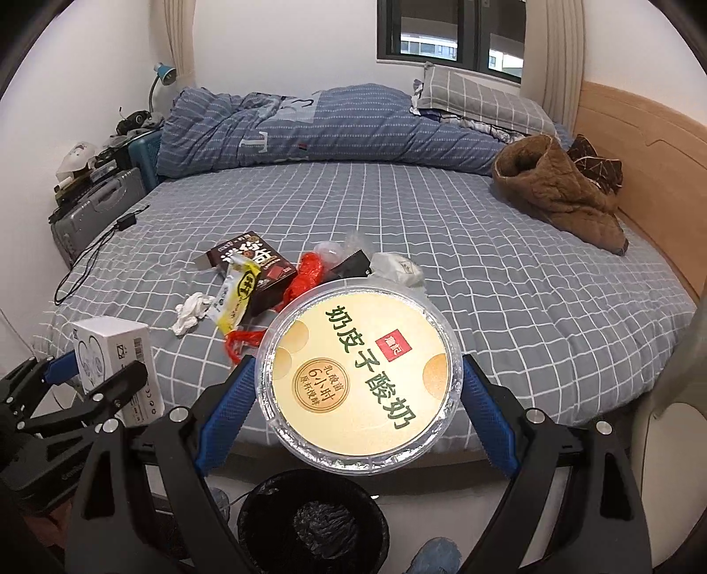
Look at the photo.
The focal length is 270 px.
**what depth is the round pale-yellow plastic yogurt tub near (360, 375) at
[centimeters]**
10.4cm

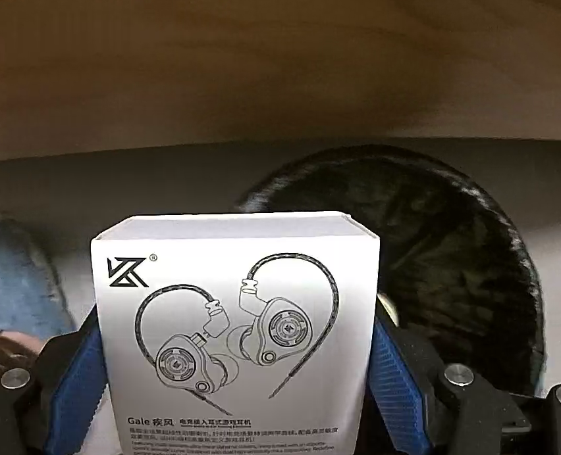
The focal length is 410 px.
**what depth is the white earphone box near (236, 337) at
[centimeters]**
9.7cm

